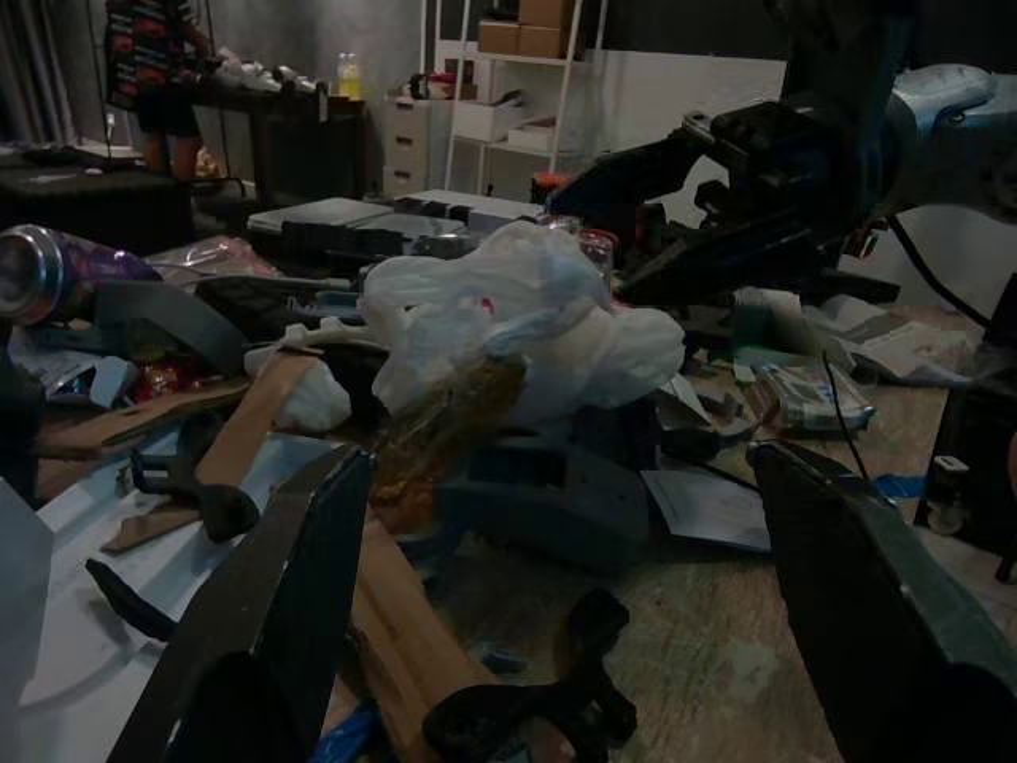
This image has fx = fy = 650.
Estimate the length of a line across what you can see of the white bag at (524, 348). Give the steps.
True span ≈ 10.0 cm
Endpoints: (500, 231), (540, 421)
Apparent span = sqrt((540 - 500)^2 + (421 - 231)^2) = 194 px
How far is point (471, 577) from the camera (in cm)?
29.0
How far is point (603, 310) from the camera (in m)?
0.322
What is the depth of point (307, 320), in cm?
42.9
